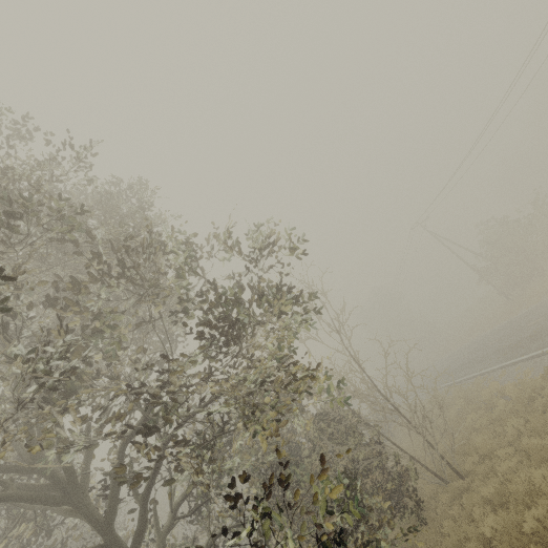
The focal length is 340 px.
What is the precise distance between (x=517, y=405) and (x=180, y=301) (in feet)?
39.1

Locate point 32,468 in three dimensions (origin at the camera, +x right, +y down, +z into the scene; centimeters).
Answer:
(-485, 390, 689)

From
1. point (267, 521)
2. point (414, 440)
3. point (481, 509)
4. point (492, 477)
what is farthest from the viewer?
point (414, 440)

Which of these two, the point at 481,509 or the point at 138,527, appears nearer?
the point at 138,527

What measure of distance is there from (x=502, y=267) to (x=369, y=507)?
29.8 m

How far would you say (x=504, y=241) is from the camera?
1228 inches

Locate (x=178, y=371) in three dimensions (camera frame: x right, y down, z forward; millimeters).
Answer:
(-1425, 1458, 5108)

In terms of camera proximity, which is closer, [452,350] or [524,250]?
[524,250]

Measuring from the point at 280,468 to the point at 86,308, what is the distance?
7.24m

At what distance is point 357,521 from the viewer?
7.80 metres

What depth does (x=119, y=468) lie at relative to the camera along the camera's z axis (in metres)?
5.25

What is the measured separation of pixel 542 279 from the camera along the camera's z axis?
29.1 m

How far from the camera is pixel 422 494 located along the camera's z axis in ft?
42.8

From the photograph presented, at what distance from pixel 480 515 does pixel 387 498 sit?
11.3 feet

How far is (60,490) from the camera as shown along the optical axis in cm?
687

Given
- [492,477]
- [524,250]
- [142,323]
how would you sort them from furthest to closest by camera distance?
[524,250], [492,477], [142,323]

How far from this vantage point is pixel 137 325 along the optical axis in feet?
21.1

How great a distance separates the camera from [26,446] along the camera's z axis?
4969mm

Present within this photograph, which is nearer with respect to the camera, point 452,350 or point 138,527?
point 138,527
